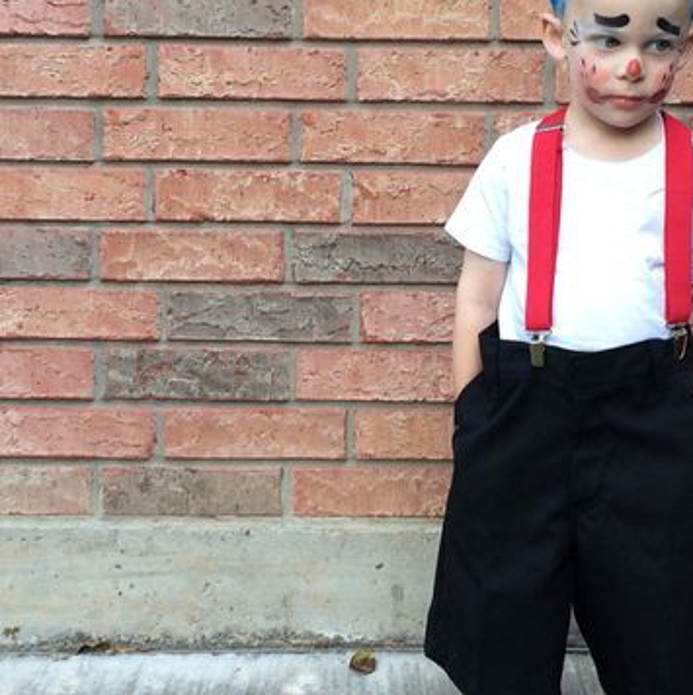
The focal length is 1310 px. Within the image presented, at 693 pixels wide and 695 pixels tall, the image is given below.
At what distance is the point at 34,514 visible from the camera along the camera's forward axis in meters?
3.21

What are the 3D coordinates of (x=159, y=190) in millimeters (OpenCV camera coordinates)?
(-432, -364, 3050)

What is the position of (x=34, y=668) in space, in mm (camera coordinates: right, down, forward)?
(-733, 754, 3174)

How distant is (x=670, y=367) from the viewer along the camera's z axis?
2.32 m

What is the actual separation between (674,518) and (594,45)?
84cm

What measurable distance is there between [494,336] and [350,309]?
2.49ft

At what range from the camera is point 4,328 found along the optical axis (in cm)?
312

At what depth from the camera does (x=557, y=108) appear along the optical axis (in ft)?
9.68

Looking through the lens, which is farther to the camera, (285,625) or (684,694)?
(285,625)

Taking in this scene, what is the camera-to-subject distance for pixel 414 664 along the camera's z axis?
10.4 feet

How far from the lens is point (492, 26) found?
115 inches

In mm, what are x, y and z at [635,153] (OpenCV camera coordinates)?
(514, -346, 2302)

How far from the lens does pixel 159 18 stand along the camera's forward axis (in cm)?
298

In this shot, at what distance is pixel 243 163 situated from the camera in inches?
119

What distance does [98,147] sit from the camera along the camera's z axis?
304cm

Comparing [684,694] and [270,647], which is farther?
[270,647]

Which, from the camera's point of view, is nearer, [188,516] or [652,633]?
[652,633]

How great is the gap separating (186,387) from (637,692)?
1.29 metres

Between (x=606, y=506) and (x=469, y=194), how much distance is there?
0.62m

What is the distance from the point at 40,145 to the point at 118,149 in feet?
0.59

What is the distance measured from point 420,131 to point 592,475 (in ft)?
3.34
